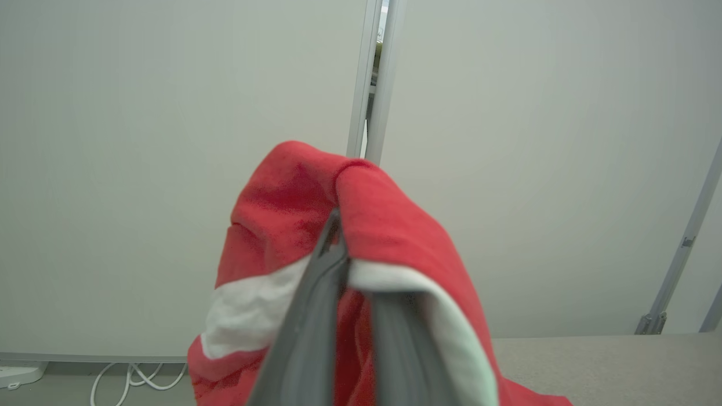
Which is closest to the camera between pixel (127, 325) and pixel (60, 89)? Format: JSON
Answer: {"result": "pixel (60, 89)"}
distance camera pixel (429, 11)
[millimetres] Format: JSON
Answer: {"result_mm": 557}
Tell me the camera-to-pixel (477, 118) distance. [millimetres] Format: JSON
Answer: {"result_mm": 650}
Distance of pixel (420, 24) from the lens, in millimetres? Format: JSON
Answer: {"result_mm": 563}
